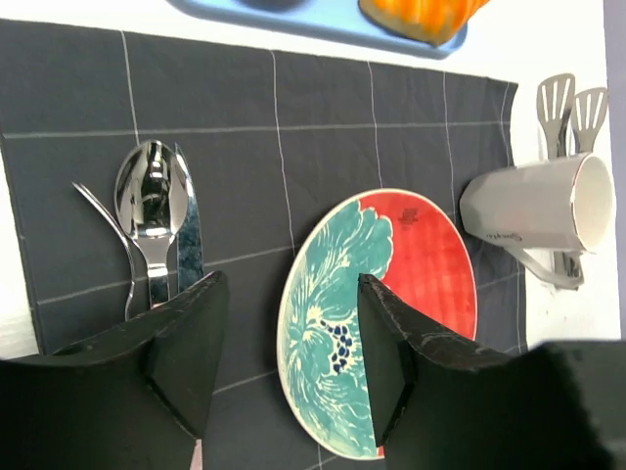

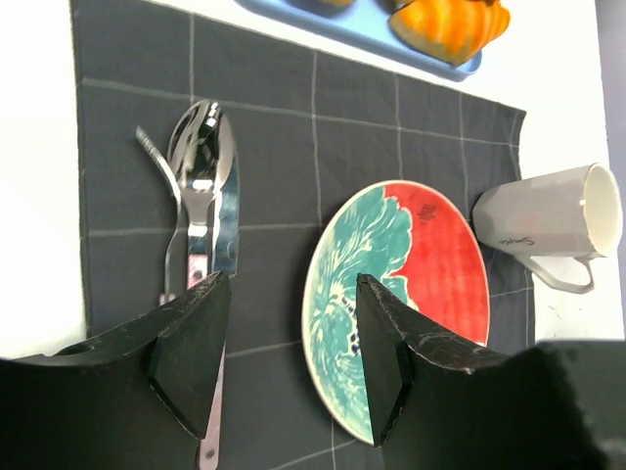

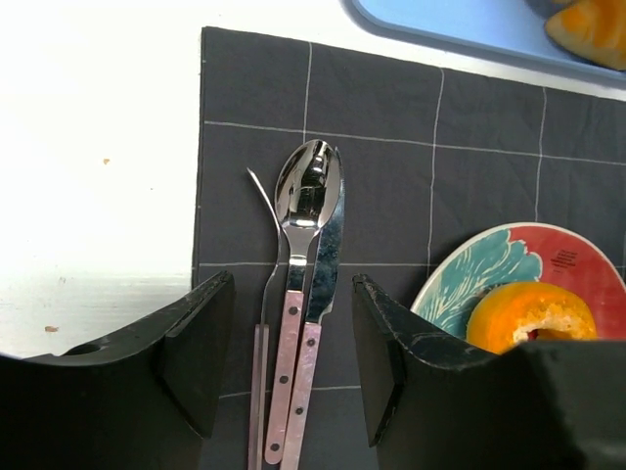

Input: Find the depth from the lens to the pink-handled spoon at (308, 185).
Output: 22.8 centimetres
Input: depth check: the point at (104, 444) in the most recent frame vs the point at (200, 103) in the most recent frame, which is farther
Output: The point at (200, 103) in the most recent frame
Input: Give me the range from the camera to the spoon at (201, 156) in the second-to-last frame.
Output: 23.0 centimetres
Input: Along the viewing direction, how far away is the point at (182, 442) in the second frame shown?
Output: 9.2 centimetres
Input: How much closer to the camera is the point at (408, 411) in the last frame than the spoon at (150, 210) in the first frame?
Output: 14.8 centimetres
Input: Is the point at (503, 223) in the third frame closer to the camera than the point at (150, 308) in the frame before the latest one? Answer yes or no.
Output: No
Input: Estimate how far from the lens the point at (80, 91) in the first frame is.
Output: 21.2 centimetres
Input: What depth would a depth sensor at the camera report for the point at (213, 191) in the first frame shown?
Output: 25.5 centimetres
